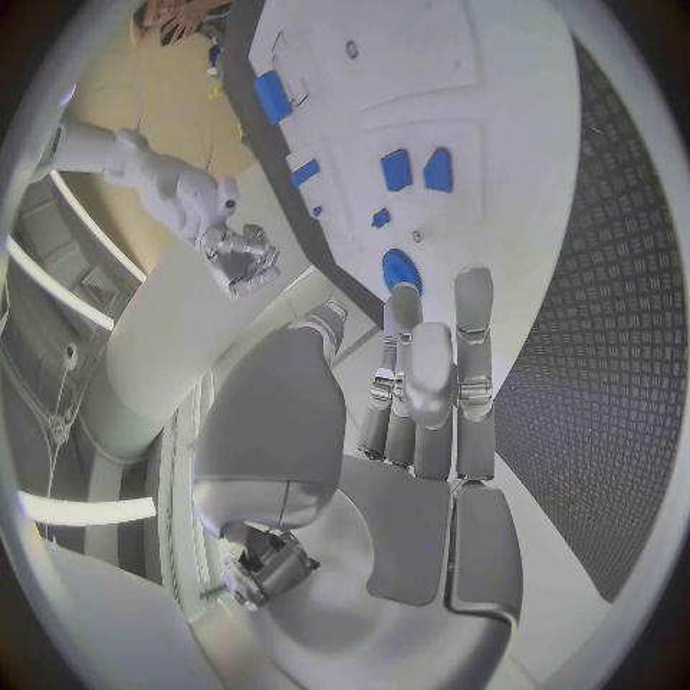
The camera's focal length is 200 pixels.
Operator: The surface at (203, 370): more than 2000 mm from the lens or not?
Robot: nope
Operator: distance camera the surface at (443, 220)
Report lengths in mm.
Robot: About 132 mm.
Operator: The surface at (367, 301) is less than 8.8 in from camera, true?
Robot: nope
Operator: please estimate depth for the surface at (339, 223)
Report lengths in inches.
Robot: Depth: 11.0 in.
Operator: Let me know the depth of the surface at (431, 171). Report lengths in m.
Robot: Roughly 0.093 m from the viewpoint.
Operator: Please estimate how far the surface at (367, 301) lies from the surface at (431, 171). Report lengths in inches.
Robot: I'd say 11.8 in.
